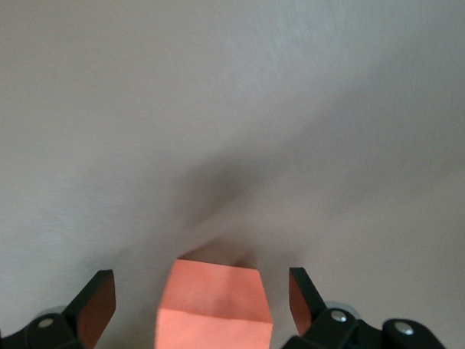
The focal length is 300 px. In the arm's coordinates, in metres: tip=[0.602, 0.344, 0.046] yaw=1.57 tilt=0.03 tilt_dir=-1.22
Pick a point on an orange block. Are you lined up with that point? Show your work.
Orange block: pixel (214, 307)
Spot straight below the gripper: (207, 241)
Offset right in the picture ≈ 0.006 m
Offset up in the picture ≈ -0.021 m
Picture right, in the arm's axes = (cos(yaw), sin(yaw)) = (cos(1.57), sin(1.57)) = (0.001, 1.000)
Picture up, in the arm's axes = (-sin(yaw), cos(yaw)) = (-1.000, 0.001)
Move = offset right · picture right + offset up · picture up = 0.006 · (0.001, 1.000) + (-0.021) · (-1.000, 0.001) = (0.021, 0.006) m
Goal = tip + move = (0.602, 0.344) + (0.021, 0.006) = (0.623, 0.350) m
Distance to move = √(0.021² + 0.006²) = 0.022 m
Lined up (within 0.02 m)? 0.022 ≥ 0.02, so no
